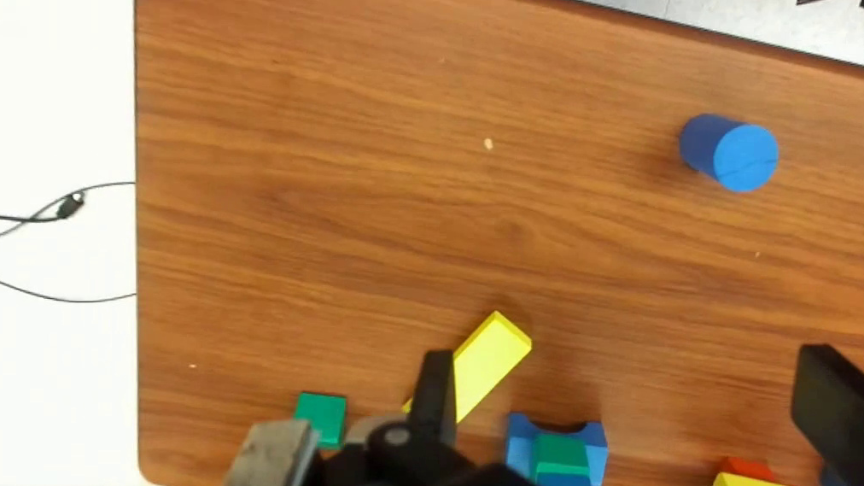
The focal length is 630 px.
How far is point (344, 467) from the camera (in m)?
0.113
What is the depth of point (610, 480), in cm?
42.5
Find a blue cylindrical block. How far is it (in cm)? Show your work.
Position in the image: (728, 147)
Edges: (720, 182), (736, 121)
Span in pixels = sqrt((736 - 720)^2 + (182 - 121)^2) = 63 px
Real span: about 2.8 cm
Distance = focal length * real span / span in pixels = 630 * 2.8 / 63 = 28.0 cm
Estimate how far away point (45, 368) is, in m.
1.270
